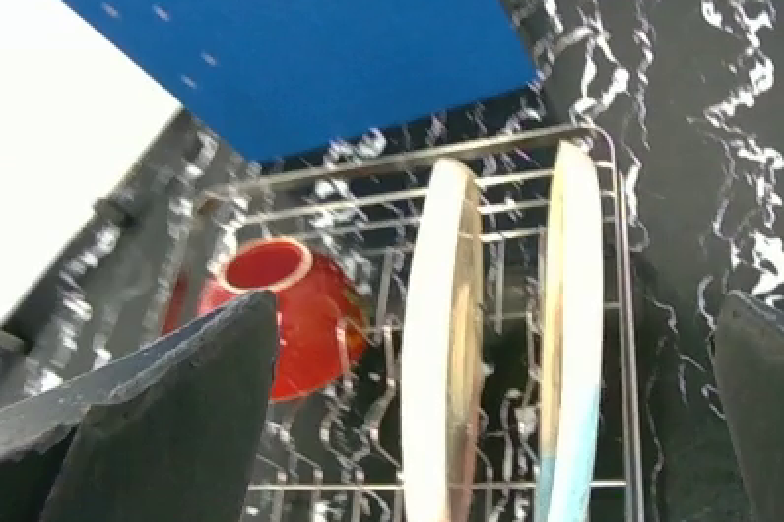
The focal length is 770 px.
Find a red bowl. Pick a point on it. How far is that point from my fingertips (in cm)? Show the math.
Where the fingertips would meet: pixel (486, 308), depth ≈ 14.9 cm
Red bowl: pixel (320, 308), depth ≈ 48.5 cm
Ahead = object depth - fingertip depth = 48.5 - 14.9 = 33.6 cm
Right of the fingertips ≈ -10.9 cm
Down from the fingertips ≈ 4.4 cm
Distance = √(ahead² + right² + down²) = √(33.6² + (-10.9)² + 4.4²) = 35.6 cm
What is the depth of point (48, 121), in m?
0.705
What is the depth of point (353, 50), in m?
0.587
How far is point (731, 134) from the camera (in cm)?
54.8
